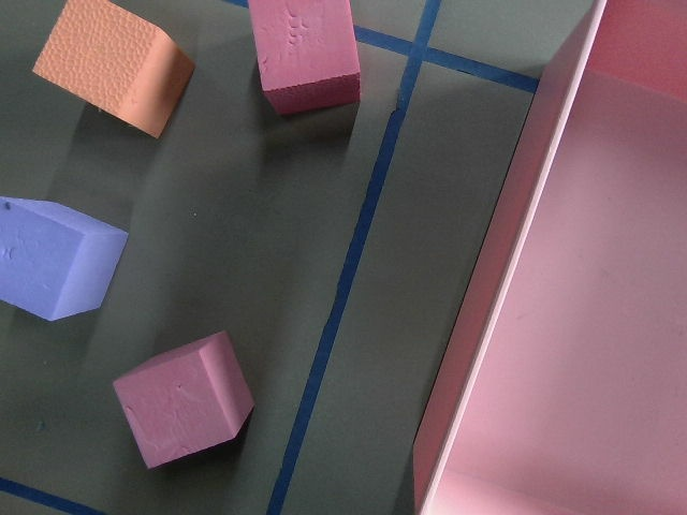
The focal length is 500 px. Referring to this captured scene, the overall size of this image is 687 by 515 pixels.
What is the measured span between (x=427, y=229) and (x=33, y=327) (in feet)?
0.98

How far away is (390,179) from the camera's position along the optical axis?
353mm

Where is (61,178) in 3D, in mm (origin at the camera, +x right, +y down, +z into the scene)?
(-207, -57, 362)

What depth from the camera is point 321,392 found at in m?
0.36

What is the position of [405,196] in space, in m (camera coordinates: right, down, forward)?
(0.043, -0.042, 0.353)

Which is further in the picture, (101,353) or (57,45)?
(101,353)

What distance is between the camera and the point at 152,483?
36.9 cm

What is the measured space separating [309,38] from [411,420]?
0.27m

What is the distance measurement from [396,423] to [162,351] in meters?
0.18

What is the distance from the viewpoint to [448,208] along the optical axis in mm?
352

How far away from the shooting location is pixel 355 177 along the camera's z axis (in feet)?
1.16

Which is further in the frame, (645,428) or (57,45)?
(645,428)

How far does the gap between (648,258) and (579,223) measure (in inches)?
2.13

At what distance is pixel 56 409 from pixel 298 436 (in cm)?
18.3

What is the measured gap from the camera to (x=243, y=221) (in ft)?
1.18

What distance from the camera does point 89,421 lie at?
36.9cm

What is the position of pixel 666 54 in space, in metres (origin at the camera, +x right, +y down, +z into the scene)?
(0.196, -0.123, 0.302)

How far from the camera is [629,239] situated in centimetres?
34.7

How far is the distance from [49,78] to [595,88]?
35.5cm

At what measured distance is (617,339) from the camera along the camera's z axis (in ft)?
1.15
